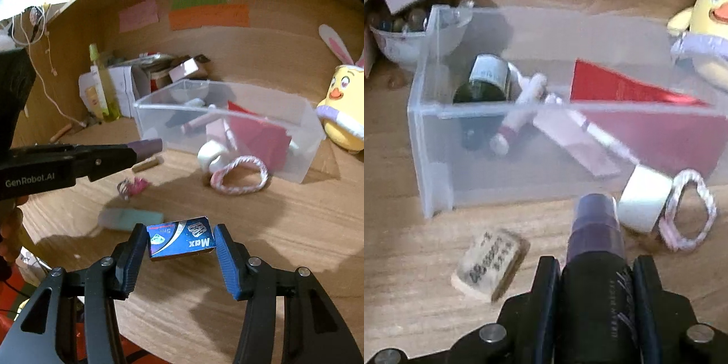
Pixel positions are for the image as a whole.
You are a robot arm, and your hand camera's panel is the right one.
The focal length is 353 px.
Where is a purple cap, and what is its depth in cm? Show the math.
Pixel: (594, 227)
Edges: (571, 229), (619, 224)
Apparent size = sqrt((619 - 571)**2 + (229 - 224)**2) = 48 px
Physical size ~ 1.9 cm
Distance from the camera = focal length * physical size / apparent size = 353 * 1.9 / 48 = 14.0 cm
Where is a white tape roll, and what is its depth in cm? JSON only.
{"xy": [644, 200], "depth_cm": 20.5}
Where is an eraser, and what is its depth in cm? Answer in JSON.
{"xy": [487, 263], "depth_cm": 17.4}
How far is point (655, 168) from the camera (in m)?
0.242
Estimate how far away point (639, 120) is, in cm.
20.1
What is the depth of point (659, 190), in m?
0.206
